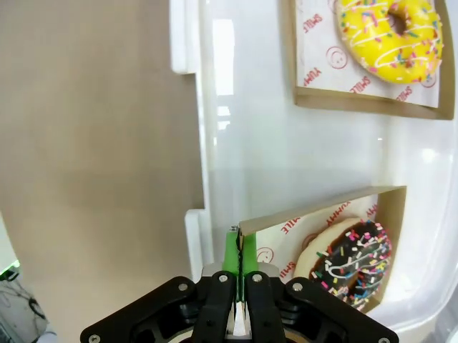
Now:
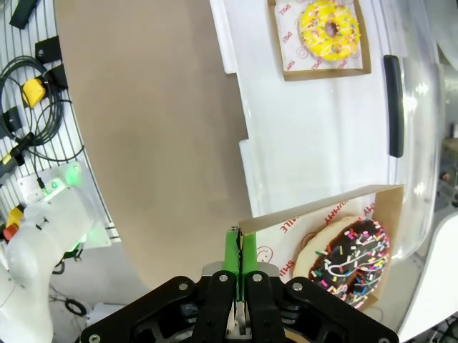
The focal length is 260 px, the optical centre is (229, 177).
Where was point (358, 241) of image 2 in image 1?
moved
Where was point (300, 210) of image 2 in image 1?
moved
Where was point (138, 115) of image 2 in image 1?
[42, 132]
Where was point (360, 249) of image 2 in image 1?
moved
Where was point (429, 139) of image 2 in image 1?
out of view
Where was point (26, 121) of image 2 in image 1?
out of view
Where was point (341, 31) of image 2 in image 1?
[416, 29]
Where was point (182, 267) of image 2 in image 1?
out of view
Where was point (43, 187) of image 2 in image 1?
out of view
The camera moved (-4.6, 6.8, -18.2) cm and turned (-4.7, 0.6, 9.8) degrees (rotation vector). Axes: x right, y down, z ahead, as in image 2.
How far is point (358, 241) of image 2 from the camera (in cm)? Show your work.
Same point in image 1: it moved, so can't triangulate
Depth by eye ~ 15.4 cm
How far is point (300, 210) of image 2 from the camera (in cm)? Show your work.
Same point in image 1: it moved, so can't triangulate
Depth by eye ~ 16.6 cm
